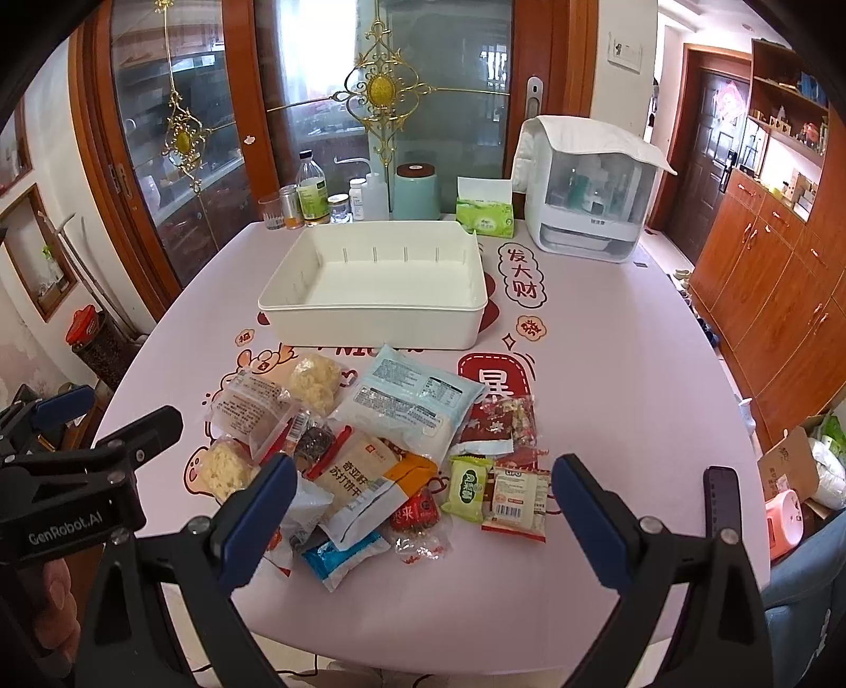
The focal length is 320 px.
**If y grows downward from the top of the photo, does the pale blue packet @ (406, 402) have a smaller y than the white dispenser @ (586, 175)?**
no

**Which way, right or left in the camera's view, would the pale blue packet @ (406, 402) move if kicked on the side turned toward the white dispenser?**
left

**Which way should the gripper drift, right or left, to steer clear of the white dispenser?**
left

**Which would a tape measure from the camera show a bigger reading for, the green tissue pack or the pale blue packet @ (406, 402)?**
the green tissue pack

**Suppose a drawer is sized exactly for the green tissue pack. Could the white dispenser go in it?**
no

